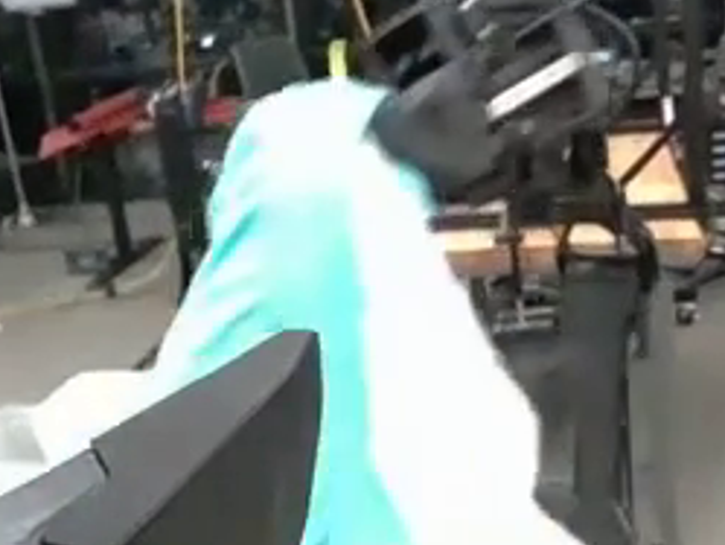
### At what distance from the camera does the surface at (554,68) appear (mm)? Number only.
452

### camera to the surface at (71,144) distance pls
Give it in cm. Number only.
476.8

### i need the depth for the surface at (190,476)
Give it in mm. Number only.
73

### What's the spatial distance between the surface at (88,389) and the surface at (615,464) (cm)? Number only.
270.1

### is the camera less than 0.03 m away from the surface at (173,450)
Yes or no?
no

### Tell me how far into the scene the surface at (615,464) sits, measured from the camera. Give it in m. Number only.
0.805

